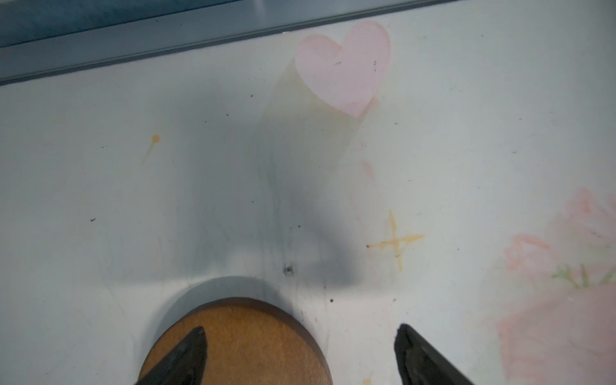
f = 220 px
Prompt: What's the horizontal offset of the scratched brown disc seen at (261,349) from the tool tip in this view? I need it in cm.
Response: 1.9 to the left

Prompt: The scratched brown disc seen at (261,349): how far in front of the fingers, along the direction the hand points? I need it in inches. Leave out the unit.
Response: 0.4

